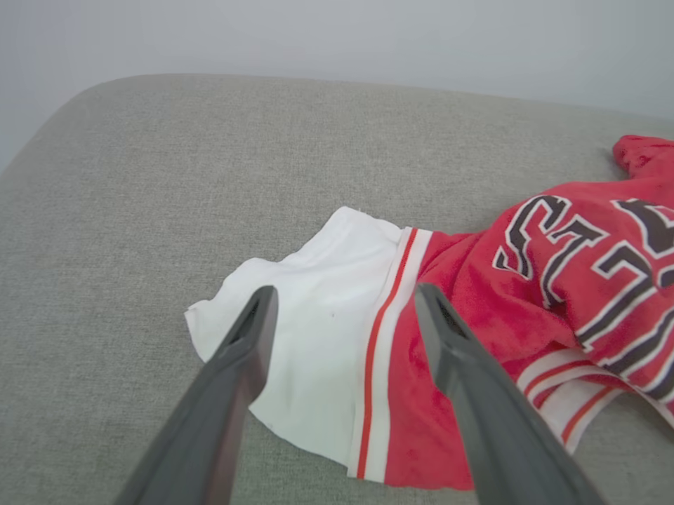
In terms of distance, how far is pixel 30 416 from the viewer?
17.7 cm

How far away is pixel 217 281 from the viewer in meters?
0.218

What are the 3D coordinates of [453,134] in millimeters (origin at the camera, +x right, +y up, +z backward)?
(107, 109, -312)

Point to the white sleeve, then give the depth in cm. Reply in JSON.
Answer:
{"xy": [315, 337], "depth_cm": 18.7}

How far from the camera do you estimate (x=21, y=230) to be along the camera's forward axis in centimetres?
24.9

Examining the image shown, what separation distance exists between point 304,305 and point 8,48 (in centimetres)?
59.8

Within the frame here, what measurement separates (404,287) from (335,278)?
4.0 cm

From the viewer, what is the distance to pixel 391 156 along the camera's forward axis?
0.287 meters

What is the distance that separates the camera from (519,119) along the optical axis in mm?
337

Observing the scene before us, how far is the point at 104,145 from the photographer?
0.989ft

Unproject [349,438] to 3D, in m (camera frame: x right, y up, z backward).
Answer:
(0.006, -0.092, -0.172)

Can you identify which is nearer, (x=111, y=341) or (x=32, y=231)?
(x=111, y=341)

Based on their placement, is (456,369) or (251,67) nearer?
(456,369)

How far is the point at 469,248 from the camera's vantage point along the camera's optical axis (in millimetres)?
206

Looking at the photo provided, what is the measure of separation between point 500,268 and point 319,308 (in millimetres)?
101

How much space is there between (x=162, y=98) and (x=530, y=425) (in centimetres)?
40.3

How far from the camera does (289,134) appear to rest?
306mm
